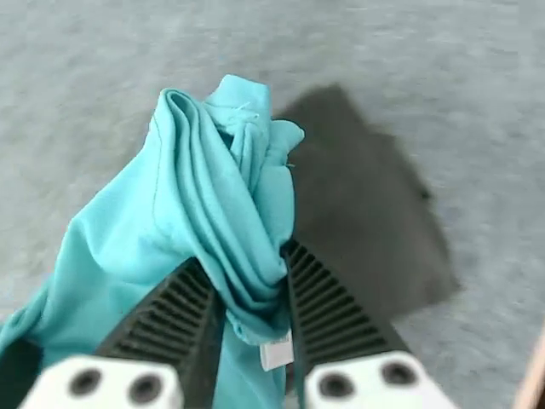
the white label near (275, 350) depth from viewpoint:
15 cm
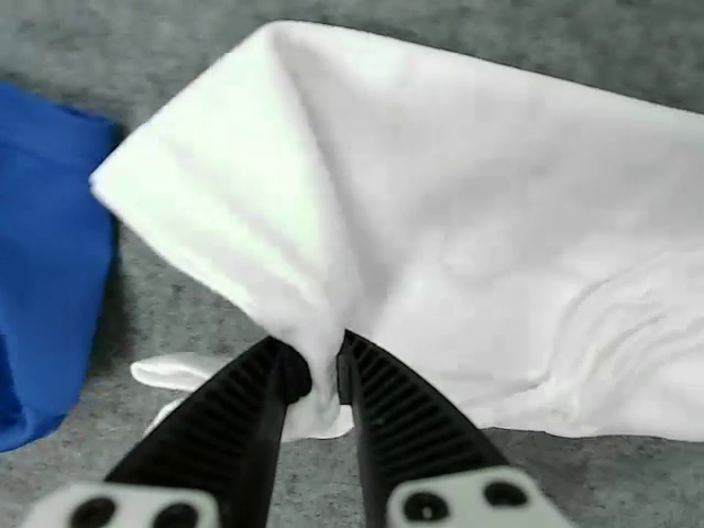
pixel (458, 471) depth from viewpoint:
8 cm
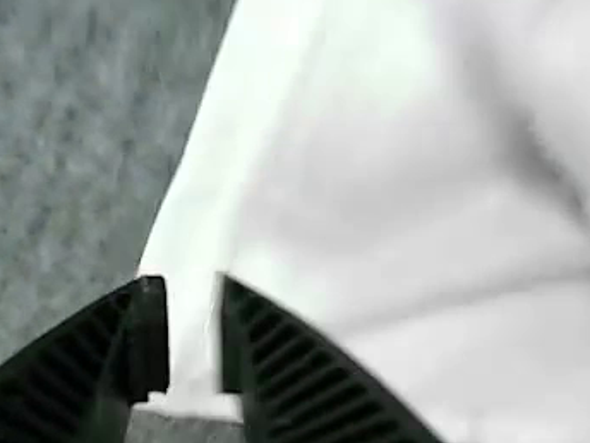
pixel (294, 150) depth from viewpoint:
15 cm
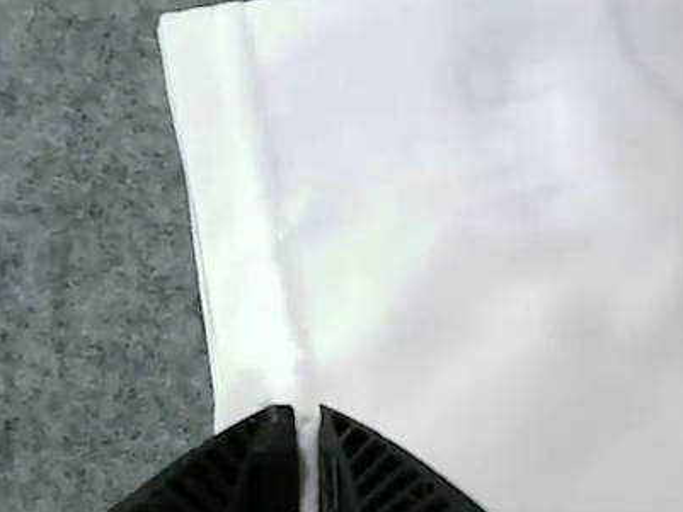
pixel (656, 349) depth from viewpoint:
17 cm
